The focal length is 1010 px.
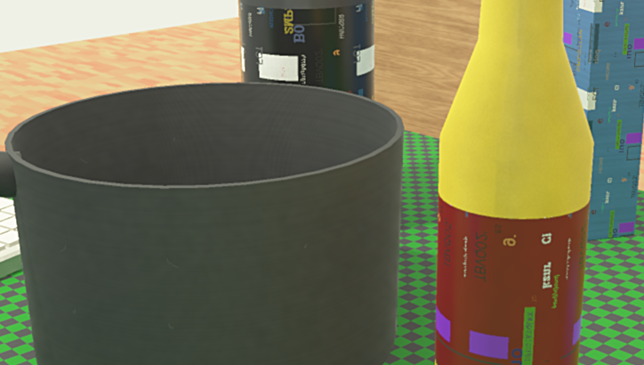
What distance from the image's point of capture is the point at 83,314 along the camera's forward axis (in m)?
0.458

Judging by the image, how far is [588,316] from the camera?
561 millimetres

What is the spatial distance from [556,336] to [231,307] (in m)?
0.139

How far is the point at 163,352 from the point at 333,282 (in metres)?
0.082

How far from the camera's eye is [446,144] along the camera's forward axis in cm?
39.5

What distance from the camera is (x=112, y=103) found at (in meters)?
0.588

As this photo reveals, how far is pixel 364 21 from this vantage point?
0.642 m

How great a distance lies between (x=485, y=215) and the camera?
15.17 inches

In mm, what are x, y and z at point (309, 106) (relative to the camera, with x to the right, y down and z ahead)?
(-8, -45, 598)

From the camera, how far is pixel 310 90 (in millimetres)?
594

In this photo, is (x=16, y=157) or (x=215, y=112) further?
(x=215, y=112)

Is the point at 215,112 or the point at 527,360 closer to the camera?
the point at 527,360

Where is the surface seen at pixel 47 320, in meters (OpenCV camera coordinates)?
(-0.130, 0.066, 0.480)

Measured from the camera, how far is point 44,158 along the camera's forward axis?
1.802ft

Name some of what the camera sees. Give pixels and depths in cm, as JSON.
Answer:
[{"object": "pot", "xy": [203, 249], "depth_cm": 43.2}]

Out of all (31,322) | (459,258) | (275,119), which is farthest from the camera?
(275,119)

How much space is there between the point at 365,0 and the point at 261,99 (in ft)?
0.313

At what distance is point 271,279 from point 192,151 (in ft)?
0.635
